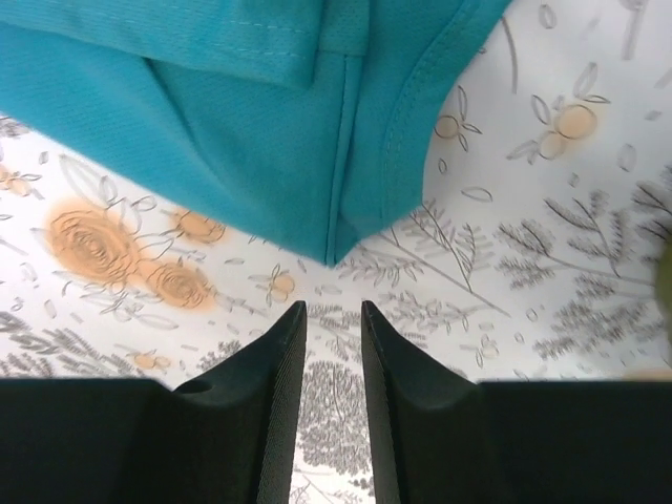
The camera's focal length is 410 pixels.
Question: in the frame, does the patterned table cover located at (519, 273) sit left or right of the teal cloth located at (276, 116)?
Answer: right

Question: Judging by the image, which way, down or up, should the teal cloth located at (276, 116) go to reach the patterned table cover located at (519, 273)?
Answer: down

Question: Will moving the gripper forward by 2 centimeters overshoot the teal cloth located at (276, 116) at the fingertips?
Answer: no

